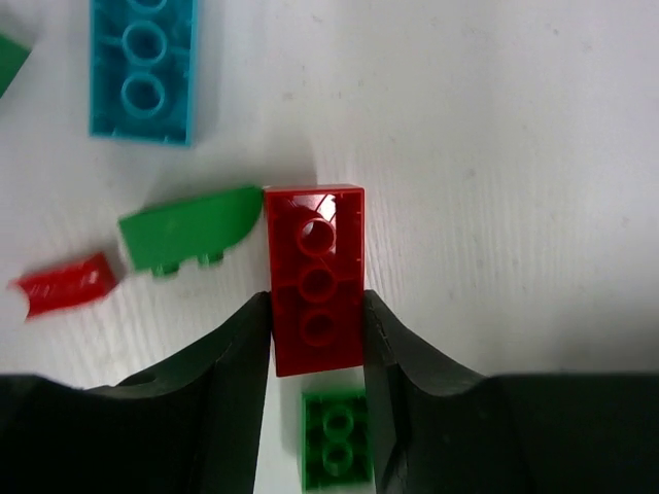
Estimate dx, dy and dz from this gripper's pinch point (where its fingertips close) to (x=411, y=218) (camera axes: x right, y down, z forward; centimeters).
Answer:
(4.1, -3.3, 3.5)

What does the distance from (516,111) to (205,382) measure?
0.584ft

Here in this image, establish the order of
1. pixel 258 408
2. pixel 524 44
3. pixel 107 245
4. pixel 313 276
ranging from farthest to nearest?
pixel 524 44 > pixel 107 245 > pixel 313 276 > pixel 258 408

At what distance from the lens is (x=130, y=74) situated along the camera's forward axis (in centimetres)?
13.4

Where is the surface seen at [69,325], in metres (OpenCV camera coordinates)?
(-0.105, 0.031, 0.162)

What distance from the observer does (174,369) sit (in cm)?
8.1

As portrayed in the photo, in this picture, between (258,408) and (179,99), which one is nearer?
(258,408)

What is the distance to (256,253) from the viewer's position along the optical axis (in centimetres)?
17.2

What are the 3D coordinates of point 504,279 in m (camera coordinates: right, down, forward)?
(0.085, 0.015, 0.200)

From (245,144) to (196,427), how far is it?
123 millimetres

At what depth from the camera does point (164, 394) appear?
60mm

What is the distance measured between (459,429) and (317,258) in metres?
0.095

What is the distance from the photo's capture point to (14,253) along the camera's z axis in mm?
153

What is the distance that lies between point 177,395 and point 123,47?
0.122m

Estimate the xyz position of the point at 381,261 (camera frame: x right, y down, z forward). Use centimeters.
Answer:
(2.3, 0.5, 18.5)

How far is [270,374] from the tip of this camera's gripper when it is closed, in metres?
0.055

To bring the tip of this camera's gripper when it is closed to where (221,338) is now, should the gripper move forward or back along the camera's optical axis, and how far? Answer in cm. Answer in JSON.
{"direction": "back", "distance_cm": 4.9}

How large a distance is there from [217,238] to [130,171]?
0.166 feet

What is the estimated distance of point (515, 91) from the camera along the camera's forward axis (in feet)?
0.600

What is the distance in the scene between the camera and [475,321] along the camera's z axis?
20.1cm

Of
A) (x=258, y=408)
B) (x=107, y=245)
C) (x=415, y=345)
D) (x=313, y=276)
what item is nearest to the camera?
(x=415, y=345)

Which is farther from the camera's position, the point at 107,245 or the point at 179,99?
the point at 107,245

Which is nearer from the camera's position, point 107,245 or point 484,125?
point 107,245

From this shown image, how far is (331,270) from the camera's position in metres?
0.137

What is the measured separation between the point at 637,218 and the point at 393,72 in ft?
0.496

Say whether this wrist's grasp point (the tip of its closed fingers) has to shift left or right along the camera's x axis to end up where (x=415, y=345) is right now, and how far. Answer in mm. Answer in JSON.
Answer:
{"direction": "right", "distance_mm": 25}

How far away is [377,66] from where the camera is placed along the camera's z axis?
16.8 cm
